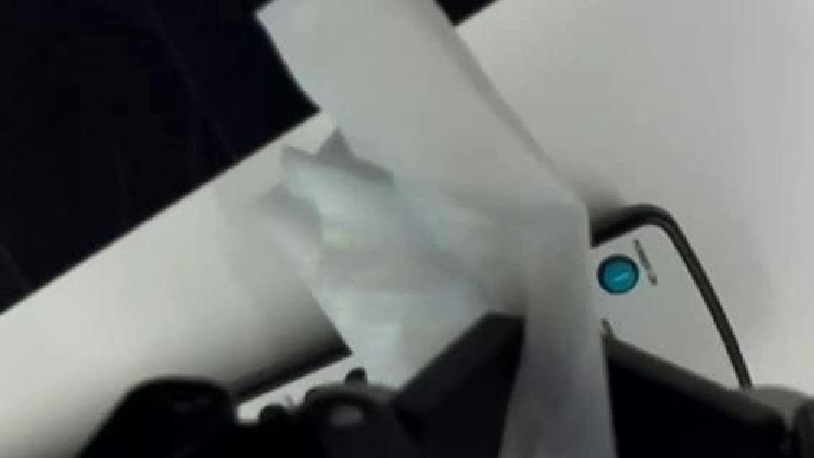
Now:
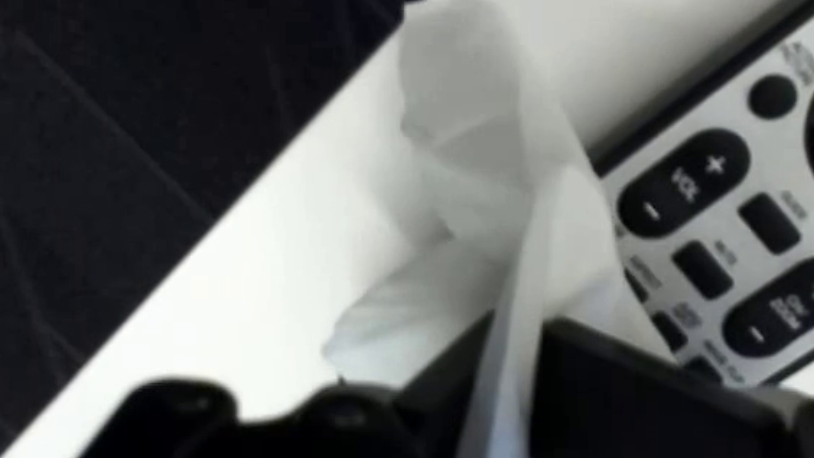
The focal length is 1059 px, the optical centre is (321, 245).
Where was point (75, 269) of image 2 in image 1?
out of view
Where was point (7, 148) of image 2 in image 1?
out of view
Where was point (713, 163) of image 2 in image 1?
out of view
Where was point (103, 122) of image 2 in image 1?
out of view
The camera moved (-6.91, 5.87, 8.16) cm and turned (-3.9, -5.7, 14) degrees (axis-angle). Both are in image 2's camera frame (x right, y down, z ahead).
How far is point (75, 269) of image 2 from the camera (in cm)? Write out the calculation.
Match in image 1: out of view, so can't triangulate
Depth: about 109.0 cm
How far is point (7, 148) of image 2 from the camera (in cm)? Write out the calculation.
Match in image 1: out of view, so can't triangulate
Depth: about 105.0 cm
